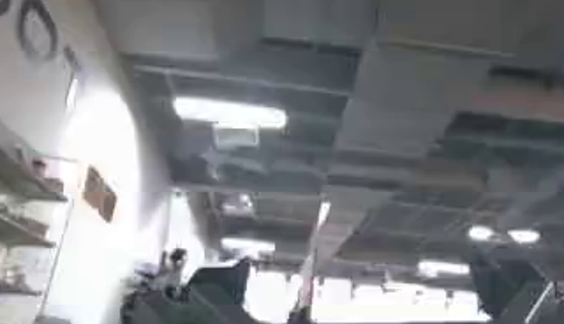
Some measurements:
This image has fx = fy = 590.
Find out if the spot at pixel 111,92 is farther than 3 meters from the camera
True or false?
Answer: True.
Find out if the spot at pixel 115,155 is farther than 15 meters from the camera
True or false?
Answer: False.
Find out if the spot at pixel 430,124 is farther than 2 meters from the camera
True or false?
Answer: True.
